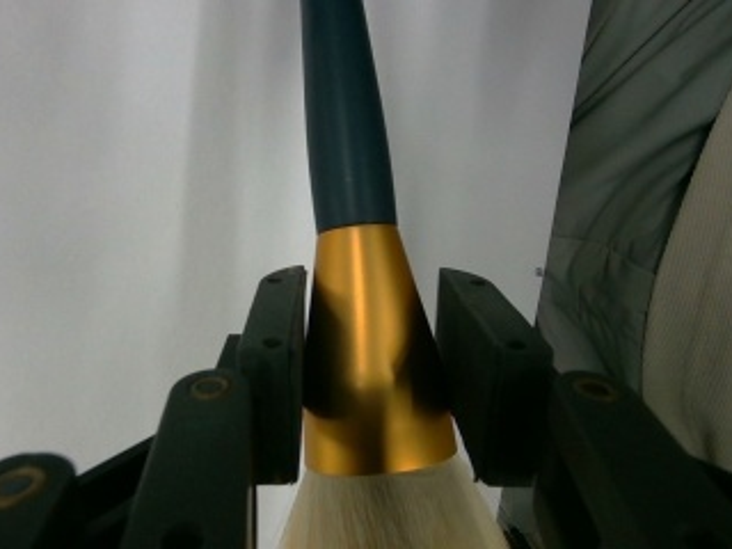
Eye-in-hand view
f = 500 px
Prompt: Please tell me the depth of the surface at [410, 136] as seen from the camera. Use mm. Roughly is fine.
Response: 180

Prompt: Estimate the distance from the camera to the surface at [367, 362]. Use mm. Roughly is fine.
Response: 79

Prompt: In three-dimensional space, how far apart are the surface at [655, 24] and the surface at [367, 362], in mm? Roughly is fine.
Response: 236

Prompt: The surface at [56, 275] to the surface at [120, 341], how far, in mm? Roughly is fine.
Response: 33

Prompt: What's farther from the viewpoint: the surface at [120, 341] or the surface at [634, 37]?
Response: surface at [634, 37]

